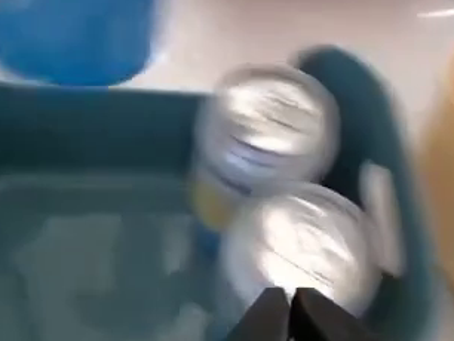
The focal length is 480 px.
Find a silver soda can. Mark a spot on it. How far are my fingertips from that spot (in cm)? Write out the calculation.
Where the fingertips would meet: pixel (294, 316), depth ≈ 10.9 cm
Silver soda can: pixel (269, 120), depth ≈ 22.4 cm
Ahead = object depth - fingertip depth = 22.4 - 10.9 = 11.5 cm
Right of the fingertips ≈ -0.1 cm
Down from the fingertips ≈ -7.1 cm
Straight-line distance = √(ahead² + right² + down²) = √(11.5² + (-0.1)² + (-7.1)²) = 13.5 cm
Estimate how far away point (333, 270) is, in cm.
19.0
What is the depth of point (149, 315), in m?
0.30
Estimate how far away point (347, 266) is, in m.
0.19
